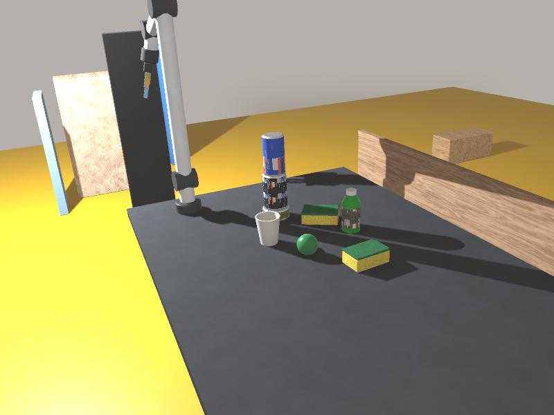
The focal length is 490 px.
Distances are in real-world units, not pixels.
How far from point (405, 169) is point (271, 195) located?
533mm

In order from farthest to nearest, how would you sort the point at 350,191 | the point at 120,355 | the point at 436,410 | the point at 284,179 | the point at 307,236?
the point at 120,355 → the point at 284,179 → the point at 350,191 → the point at 307,236 → the point at 436,410

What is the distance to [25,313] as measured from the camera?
2266mm

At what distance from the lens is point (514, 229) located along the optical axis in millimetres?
1347

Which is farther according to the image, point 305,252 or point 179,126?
point 179,126

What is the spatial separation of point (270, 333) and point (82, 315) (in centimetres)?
149.7

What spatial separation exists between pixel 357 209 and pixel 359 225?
0.176 ft

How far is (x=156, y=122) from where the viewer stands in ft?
8.731

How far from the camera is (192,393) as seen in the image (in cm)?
174.6

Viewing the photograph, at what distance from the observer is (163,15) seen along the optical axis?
1408mm

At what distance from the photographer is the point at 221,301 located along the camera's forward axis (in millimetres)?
1147

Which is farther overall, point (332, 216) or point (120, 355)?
point (120, 355)

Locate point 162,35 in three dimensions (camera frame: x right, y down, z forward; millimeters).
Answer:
(-331, -497, 1430)

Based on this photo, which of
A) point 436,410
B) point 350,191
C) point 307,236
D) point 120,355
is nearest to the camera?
point 436,410

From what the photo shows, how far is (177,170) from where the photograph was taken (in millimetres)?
1595

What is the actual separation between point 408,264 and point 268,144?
53.0 cm

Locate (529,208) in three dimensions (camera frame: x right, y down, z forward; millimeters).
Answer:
(657, 3, 1288)

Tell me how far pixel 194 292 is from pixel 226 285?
0.079 metres

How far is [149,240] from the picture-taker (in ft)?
4.813

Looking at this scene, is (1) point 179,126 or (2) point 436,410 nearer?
(2) point 436,410

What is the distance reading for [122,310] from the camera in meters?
2.245

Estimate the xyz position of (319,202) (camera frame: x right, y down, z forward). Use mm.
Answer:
(144, -18, 1670)

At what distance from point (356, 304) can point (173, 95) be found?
83.9 cm
